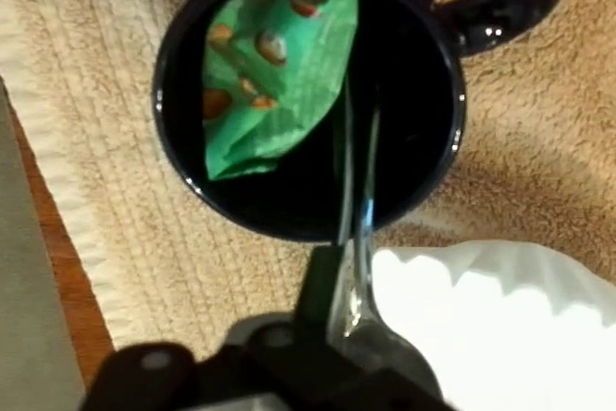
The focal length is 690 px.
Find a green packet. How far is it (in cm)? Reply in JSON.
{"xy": [282, 79], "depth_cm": 19.1}
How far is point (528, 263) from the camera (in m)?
0.275
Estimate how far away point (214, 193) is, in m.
0.196
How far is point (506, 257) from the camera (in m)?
0.274
